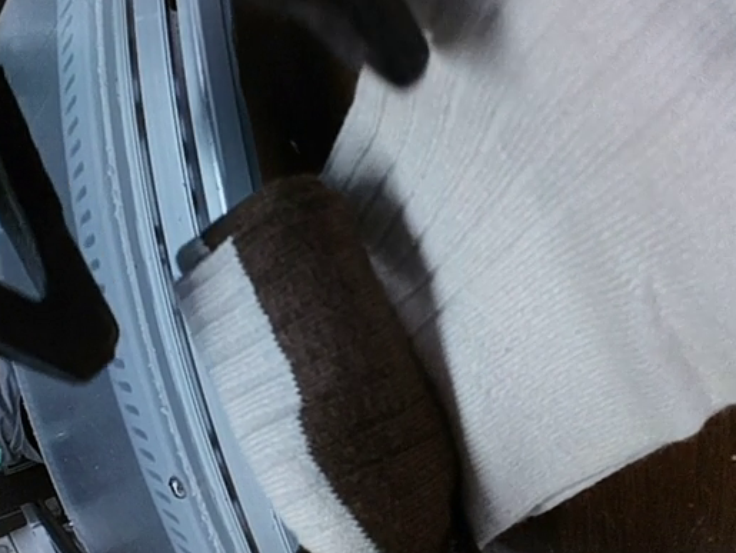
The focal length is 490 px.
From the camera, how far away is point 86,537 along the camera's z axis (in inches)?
16.84

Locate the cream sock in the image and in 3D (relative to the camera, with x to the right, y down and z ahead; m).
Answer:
(590, 196), at (0.032, -0.011, 0.063)

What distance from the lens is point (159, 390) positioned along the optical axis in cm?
17.0

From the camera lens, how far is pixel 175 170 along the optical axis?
138 mm

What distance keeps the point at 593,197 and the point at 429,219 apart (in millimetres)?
27

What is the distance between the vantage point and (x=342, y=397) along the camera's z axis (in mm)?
71

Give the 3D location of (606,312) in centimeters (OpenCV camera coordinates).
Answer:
(3.4, 0.5, 6.4)

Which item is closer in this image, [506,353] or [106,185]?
[506,353]

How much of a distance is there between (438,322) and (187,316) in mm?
44

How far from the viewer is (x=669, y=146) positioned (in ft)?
0.182

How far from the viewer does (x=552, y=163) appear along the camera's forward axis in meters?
0.066

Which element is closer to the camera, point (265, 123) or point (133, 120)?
point (265, 123)

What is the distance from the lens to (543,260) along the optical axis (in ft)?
0.223

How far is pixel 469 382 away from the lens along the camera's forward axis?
3.02 inches

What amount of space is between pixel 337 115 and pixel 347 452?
6.6cm

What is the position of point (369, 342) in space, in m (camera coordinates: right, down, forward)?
(0.000, 0.010, 0.075)

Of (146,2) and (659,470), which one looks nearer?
(659,470)
